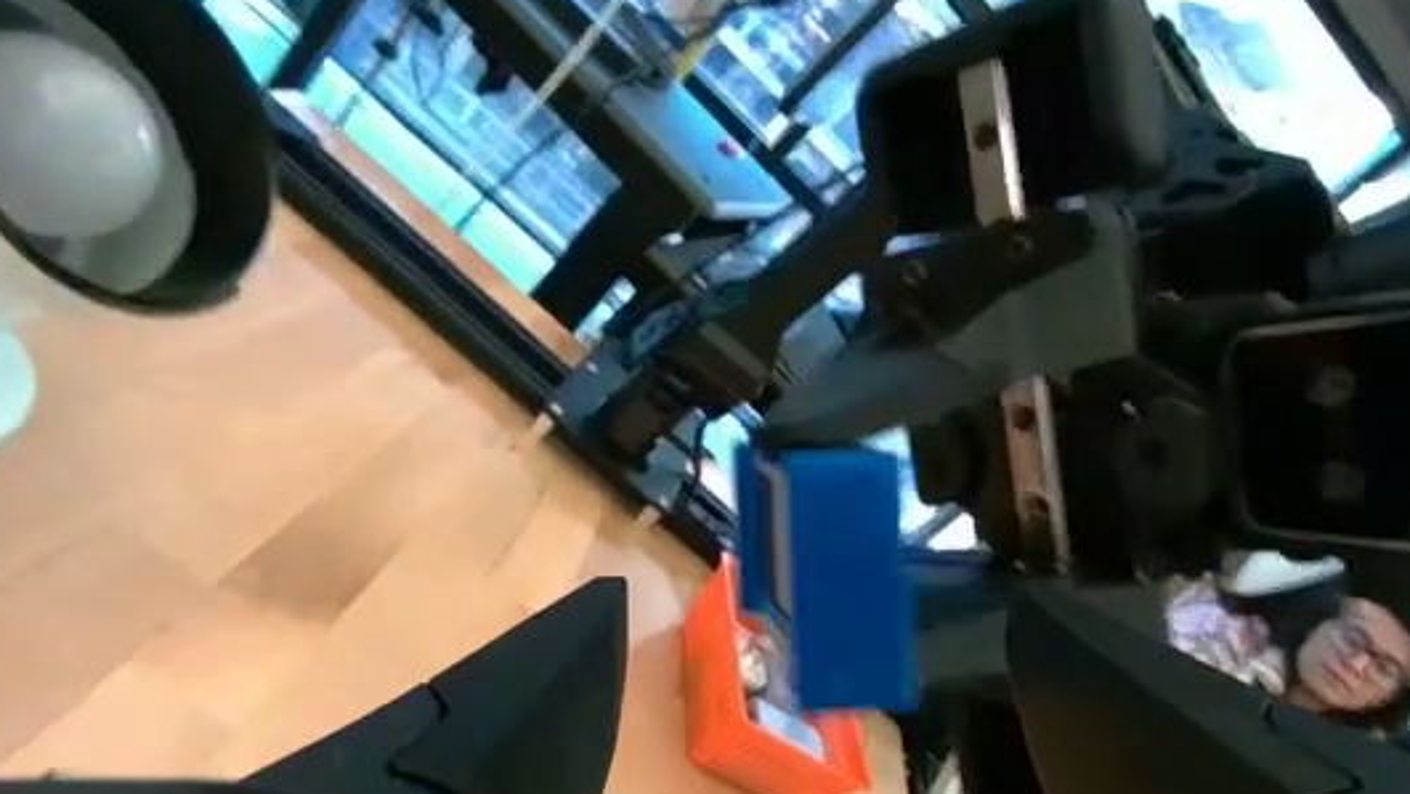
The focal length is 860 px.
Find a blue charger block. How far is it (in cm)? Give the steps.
Position in the image: (824, 582)
Edges: (823, 450), (831, 710)
Span in the image = √((831 - 823)² + (710 - 450)²) = 260 px
True span ≈ 3.5 cm
Distance = focal length × true span / span in the image = 860 × 3.5 / 260 = 11.6 cm
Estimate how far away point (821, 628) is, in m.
0.116
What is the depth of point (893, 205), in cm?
20.6
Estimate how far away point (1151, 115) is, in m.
0.170
